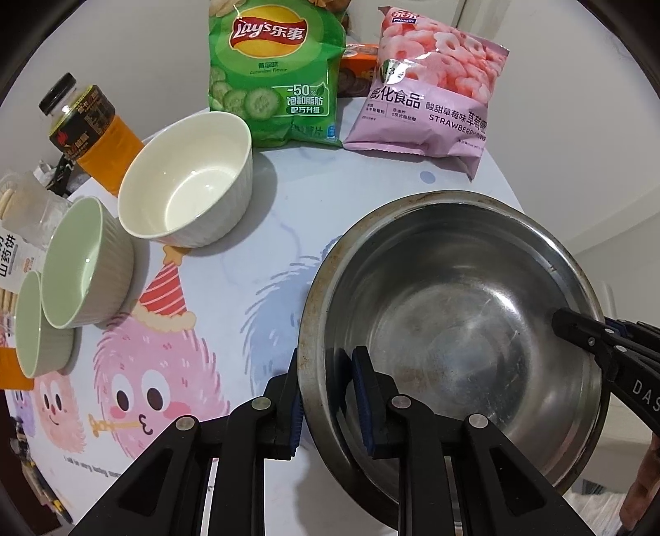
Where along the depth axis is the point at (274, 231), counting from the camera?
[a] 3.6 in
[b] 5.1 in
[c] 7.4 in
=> [c] 7.4 in
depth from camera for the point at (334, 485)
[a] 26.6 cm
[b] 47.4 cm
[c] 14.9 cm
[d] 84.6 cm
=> [c] 14.9 cm
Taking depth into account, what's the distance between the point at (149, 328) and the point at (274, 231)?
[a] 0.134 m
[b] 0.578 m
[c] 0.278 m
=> [a] 0.134 m
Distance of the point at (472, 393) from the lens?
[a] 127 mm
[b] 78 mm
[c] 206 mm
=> [a] 127 mm
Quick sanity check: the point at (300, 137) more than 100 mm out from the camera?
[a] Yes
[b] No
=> [a] Yes
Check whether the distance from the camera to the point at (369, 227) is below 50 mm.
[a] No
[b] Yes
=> [a] No
